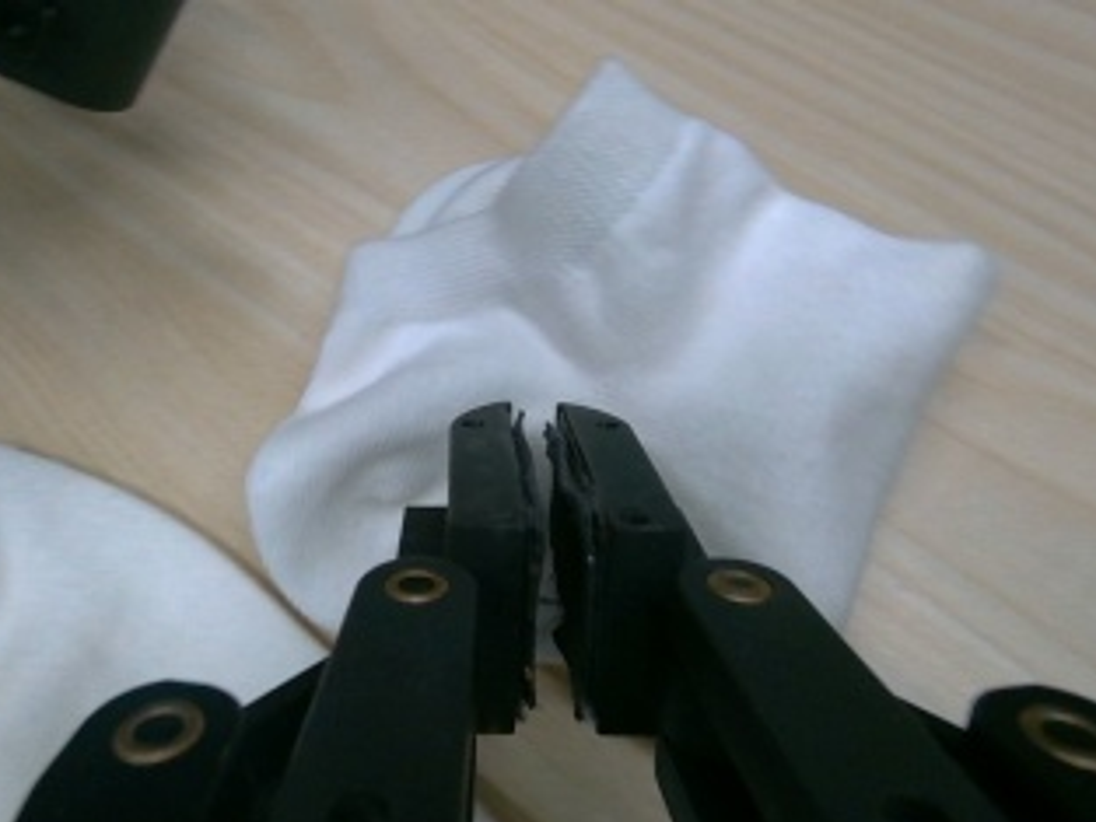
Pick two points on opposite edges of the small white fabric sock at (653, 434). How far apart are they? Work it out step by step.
Real size: about 7.7 cm
Endpoints: (343, 285), (867, 537)
Apparent size = sqrt((867 - 343)^2 + (537 - 285)^2) = 581 px
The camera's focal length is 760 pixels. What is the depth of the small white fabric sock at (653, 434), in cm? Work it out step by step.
Distance from the camera = focal length * real size / apparent size = 760 * 7.7 / 581 = 10.1 cm
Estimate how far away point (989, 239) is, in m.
0.14
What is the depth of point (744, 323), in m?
0.09
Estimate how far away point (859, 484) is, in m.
0.09
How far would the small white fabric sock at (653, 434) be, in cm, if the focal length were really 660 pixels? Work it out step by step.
Distance from the camera = focal length * real size / apparent size = 660 * 7.7 / 581 = 8.7 cm
